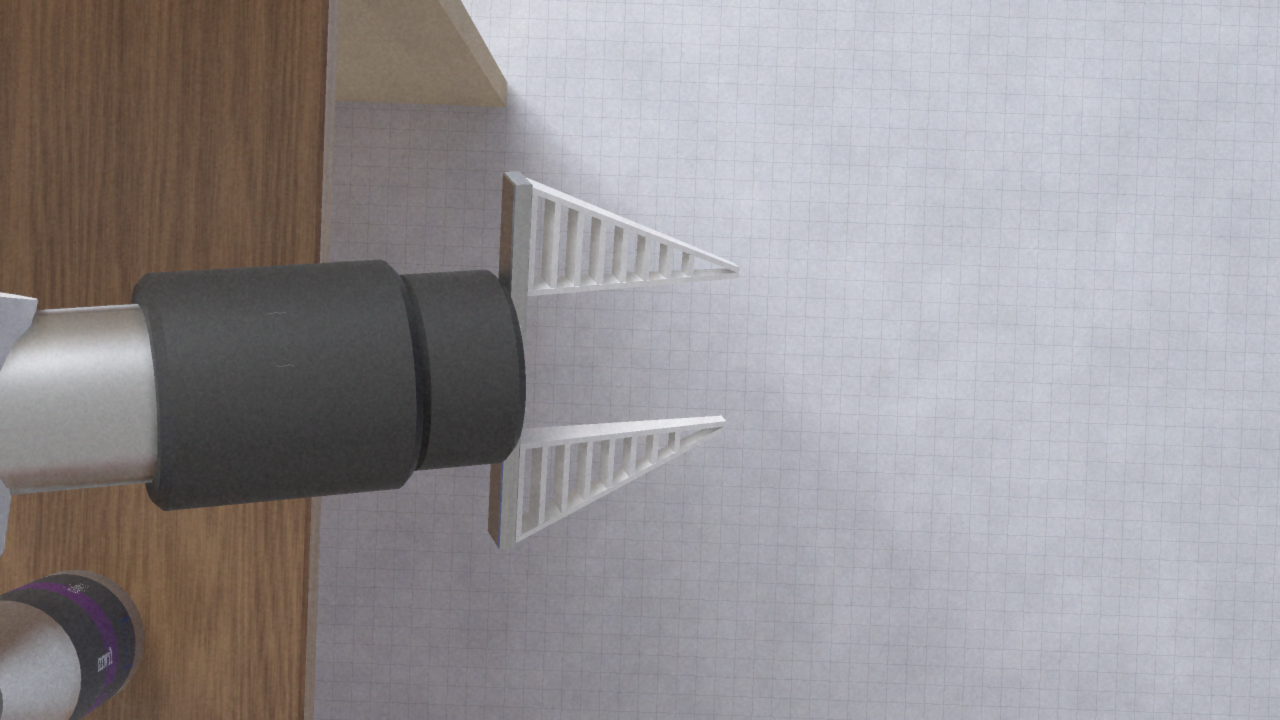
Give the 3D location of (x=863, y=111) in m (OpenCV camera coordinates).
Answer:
(0.177, -0.197, 1.724)

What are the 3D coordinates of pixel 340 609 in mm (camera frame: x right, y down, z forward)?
(-238, 198, 1731)

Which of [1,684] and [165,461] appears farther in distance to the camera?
[1,684]

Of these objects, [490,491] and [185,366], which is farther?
[490,491]

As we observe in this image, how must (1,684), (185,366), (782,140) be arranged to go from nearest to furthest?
(185,366), (1,684), (782,140)

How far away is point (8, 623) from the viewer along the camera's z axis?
2.381 ft

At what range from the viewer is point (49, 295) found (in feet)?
2.762

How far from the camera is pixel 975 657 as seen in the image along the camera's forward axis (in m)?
1.730

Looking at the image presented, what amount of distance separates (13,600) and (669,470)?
3.305ft

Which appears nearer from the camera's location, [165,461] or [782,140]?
[165,461]

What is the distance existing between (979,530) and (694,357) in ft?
0.867

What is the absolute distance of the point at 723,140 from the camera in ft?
5.658

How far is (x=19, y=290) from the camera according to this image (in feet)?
2.762

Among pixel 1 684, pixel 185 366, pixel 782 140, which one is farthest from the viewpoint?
pixel 782 140

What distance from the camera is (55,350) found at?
24.49 inches

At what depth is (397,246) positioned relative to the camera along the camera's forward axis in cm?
172.6

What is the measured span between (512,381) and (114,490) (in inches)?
9.88

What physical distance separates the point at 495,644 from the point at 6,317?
1144 millimetres

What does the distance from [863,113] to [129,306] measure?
1139 mm

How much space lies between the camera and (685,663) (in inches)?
68.14

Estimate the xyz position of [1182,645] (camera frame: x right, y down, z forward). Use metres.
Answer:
(0.430, 0.227, 1.729)

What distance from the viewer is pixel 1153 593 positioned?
172.9 centimetres

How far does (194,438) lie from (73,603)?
0.186m
